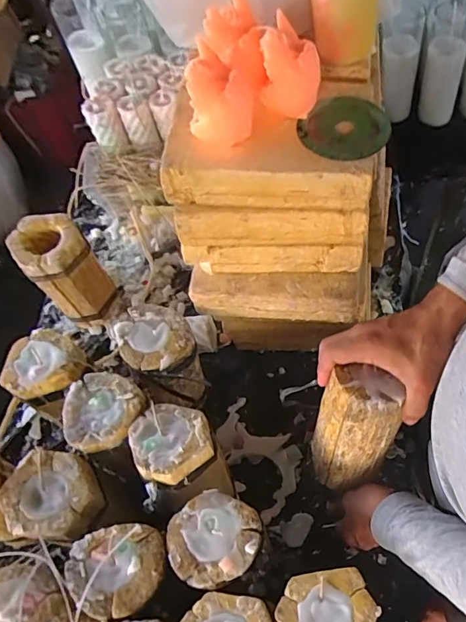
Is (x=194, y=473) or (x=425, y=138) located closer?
(x=194, y=473)

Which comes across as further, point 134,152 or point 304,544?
point 134,152

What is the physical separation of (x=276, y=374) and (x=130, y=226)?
0.39m

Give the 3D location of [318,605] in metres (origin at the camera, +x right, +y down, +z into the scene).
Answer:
(0.075, 0.272, 0.348)

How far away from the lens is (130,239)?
87.8 cm

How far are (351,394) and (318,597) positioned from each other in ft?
0.65

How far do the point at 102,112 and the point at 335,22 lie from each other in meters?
0.48

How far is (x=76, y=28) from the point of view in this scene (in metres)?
1.01

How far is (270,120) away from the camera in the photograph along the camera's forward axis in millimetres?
515

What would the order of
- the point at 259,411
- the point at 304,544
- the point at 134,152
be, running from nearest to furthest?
the point at 304,544 → the point at 259,411 → the point at 134,152

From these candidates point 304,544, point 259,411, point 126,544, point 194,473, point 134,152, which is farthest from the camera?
point 134,152

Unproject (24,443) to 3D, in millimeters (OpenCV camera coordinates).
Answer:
(-290, 202, 676)

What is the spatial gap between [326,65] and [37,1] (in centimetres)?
221.5

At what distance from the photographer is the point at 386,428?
0.42m

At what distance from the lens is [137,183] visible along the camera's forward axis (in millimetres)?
869

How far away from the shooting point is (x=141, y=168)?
87.8 centimetres

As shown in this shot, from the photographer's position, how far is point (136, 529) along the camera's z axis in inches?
16.85

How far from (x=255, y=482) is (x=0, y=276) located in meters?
1.63

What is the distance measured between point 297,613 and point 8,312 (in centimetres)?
180.6

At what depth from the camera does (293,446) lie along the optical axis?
602 mm

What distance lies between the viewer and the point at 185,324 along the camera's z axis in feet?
1.88

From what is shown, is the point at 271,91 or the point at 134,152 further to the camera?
the point at 134,152

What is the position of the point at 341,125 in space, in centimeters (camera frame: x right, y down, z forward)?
(12.0, -17.8, 50.7)
